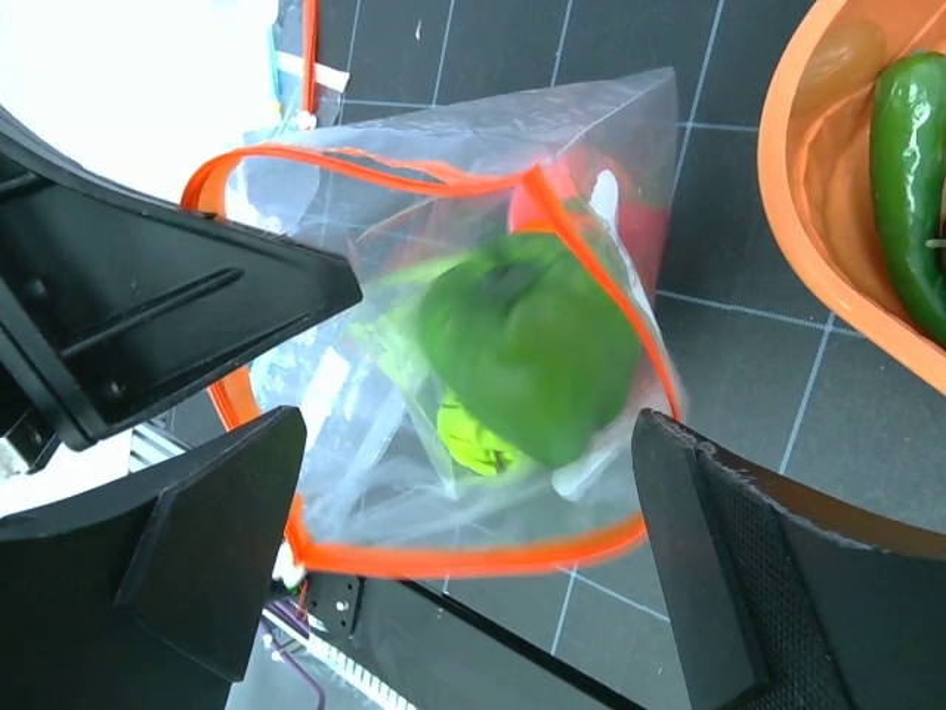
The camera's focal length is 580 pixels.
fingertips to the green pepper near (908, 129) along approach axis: 157 millimetres.
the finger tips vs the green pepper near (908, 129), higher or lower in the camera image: Lower.
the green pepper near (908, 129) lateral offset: Right 193 millimetres.
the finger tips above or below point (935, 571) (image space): Above.
